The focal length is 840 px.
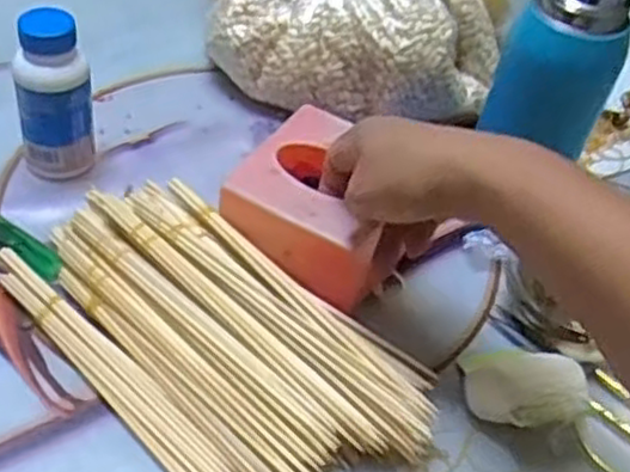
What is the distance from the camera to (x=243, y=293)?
0.551 meters

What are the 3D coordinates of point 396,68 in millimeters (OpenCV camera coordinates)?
(63, -134, 702)

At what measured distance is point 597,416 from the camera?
56.3 centimetres

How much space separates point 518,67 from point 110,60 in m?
0.425

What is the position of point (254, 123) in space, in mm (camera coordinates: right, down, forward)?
(-56, -100, 763)

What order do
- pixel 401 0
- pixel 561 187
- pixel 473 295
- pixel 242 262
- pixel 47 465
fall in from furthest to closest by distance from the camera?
pixel 401 0
pixel 473 295
pixel 242 262
pixel 47 465
pixel 561 187

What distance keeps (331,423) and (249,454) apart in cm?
5.2

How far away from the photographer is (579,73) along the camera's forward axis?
62.1 centimetres

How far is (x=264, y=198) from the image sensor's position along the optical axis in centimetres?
57.9

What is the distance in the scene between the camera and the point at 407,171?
469 millimetres

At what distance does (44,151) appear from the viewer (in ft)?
2.126

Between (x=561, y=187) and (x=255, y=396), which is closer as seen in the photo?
(x=561, y=187)

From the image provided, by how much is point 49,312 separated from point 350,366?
0.674 feet

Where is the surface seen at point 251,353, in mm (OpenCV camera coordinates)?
(-40, 74, 524)

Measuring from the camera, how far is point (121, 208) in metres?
0.580

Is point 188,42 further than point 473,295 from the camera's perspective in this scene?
Yes

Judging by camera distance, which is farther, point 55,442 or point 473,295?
point 473,295

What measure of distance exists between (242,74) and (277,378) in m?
0.328

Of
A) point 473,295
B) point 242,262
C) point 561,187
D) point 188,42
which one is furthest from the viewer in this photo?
point 188,42

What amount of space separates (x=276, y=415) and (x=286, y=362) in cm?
3.8

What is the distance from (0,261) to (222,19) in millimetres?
293

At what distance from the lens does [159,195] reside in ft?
1.953

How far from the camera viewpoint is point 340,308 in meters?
0.590
